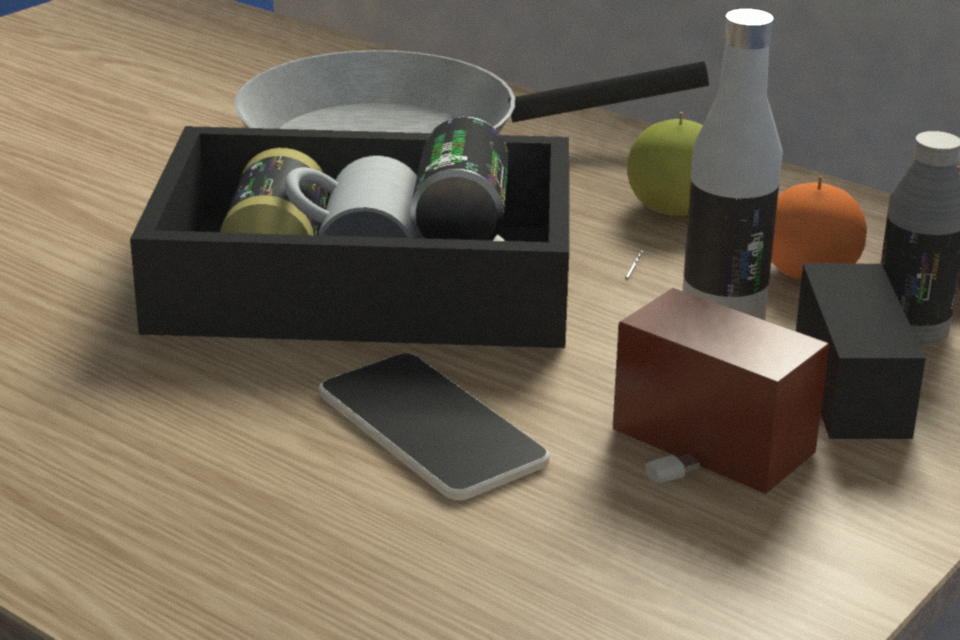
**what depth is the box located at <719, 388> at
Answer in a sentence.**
From the look of it, the box located at <719, 388> is 1076mm from the camera.

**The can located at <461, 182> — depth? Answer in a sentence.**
Along the camera's viewing axis, the can located at <461, 182> is 1242mm out.

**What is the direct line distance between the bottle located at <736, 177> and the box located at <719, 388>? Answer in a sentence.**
A straight line from the bottle located at <736, 177> to the box located at <719, 388> would be 174mm long.

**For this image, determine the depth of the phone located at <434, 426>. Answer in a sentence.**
From the viewpoint of this photo, the phone located at <434, 426> is 1132mm away.

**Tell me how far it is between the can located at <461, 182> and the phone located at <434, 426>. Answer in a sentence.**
The distance of the can located at <461, 182> from the phone located at <434, 426> is about 198mm.

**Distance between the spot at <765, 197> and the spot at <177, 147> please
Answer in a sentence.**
Between the spot at <765, 197> and the spot at <177, 147>, the distance is 453mm.

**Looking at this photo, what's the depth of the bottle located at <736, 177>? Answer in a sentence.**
The z-distance from the camera to the bottle located at <736, 177> is 1181mm.

